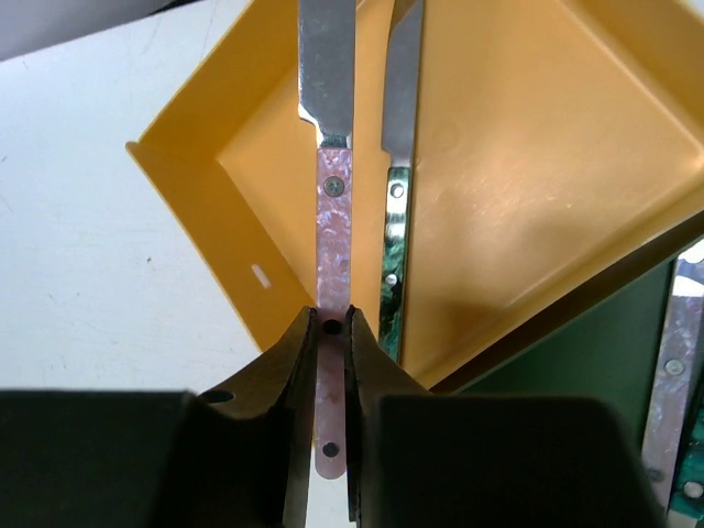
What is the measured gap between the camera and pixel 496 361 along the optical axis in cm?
18.2

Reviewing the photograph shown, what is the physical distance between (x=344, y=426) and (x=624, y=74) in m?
0.185

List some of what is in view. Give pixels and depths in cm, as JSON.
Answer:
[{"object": "square yellow tray", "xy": [529, 198], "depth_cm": 20.3}, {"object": "teal-handled knife", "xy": [392, 252], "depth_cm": 22.6}, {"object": "pink-handled silver knife", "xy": [332, 220], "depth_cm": 12.8}]

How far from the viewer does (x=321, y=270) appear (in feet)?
0.438

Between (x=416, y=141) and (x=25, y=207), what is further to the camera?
(x=25, y=207)

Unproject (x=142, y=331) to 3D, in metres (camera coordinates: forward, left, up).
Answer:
(0.320, 0.157, -0.046)

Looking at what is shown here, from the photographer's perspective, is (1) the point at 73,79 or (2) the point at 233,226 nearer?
(2) the point at 233,226

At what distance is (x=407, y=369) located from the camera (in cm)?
23.4

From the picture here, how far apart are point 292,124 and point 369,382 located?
7.98 inches

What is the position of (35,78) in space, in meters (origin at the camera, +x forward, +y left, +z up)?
(0.352, 0.262, 0.159)

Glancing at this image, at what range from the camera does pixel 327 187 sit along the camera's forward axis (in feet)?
0.413

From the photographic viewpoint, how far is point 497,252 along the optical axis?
8.27 inches

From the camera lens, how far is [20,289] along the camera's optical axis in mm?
382

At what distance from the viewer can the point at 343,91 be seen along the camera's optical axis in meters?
0.119

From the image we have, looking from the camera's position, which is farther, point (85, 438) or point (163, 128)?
point (163, 128)

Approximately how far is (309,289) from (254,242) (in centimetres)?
4.2

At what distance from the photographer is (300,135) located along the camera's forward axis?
25.1cm

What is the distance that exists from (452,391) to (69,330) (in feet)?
1.067
